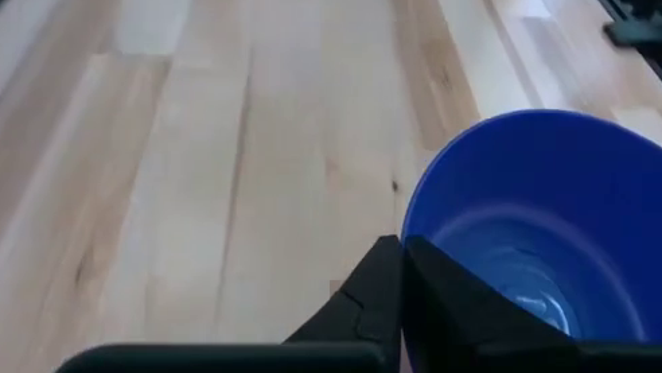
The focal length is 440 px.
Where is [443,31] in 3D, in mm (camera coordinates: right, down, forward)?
(80, -110, 303)

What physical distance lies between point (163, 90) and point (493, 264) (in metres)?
0.197

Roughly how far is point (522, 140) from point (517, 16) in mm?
223

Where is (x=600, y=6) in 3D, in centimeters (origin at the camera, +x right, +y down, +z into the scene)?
(22.3, -15.0, 34.0)

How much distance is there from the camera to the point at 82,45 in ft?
0.889

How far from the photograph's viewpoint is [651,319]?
0.468ft

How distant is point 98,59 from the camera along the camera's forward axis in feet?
0.863

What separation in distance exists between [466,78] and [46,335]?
0.820 feet

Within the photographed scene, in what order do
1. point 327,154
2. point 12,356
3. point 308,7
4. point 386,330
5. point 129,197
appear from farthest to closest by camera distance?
point 308,7 → point 327,154 → point 129,197 → point 12,356 → point 386,330

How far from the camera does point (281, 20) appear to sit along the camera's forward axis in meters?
0.300

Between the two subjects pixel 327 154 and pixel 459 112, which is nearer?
pixel 327 154

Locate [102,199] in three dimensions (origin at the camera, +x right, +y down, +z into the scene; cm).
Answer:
(-10.2, 0.6, 20.4)

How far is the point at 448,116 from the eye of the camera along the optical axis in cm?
25.0

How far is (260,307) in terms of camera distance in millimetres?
177

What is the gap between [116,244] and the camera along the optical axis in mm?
191

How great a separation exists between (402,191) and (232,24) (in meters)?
0.168

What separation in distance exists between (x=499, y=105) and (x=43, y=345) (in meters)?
0.250

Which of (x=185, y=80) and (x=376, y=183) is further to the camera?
(x=185, y=80)

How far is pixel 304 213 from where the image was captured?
20.5 centimetres

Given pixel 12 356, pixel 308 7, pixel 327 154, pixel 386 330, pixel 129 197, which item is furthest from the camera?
pixel 308 7

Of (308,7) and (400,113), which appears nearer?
(400,113)

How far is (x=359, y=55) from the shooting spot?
0.919 ft

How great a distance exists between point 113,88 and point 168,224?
100 millimetres
